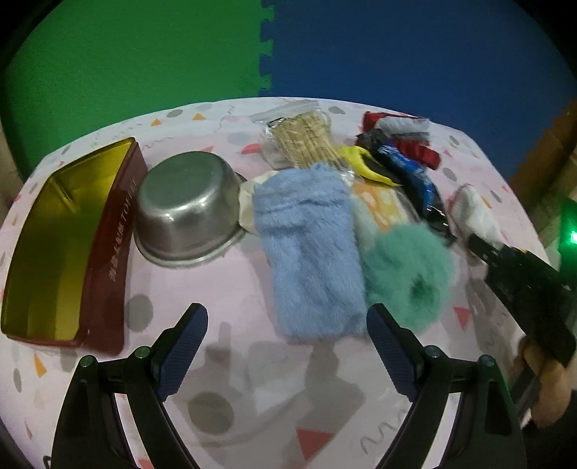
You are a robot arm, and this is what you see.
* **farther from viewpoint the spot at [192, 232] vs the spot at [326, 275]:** The spot at [192, 232].
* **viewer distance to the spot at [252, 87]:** 0.347 m.
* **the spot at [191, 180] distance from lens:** 0.168 m.
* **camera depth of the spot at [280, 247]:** 0.148 m.
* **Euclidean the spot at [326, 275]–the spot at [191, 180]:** 0.130 m.
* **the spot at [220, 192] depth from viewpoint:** 0.168 m.
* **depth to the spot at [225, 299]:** 0.160 m.
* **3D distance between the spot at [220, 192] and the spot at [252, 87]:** 0.316 m.
